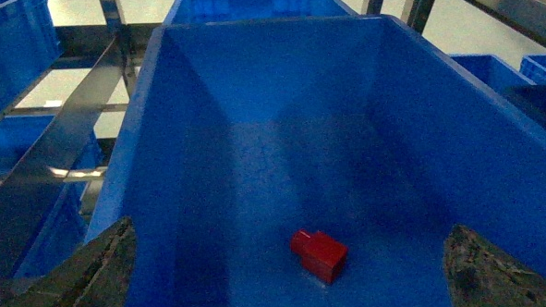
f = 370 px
The straight-line distance between the gripper tips and the red block at pixel (321, 252) is 11.6 inches.
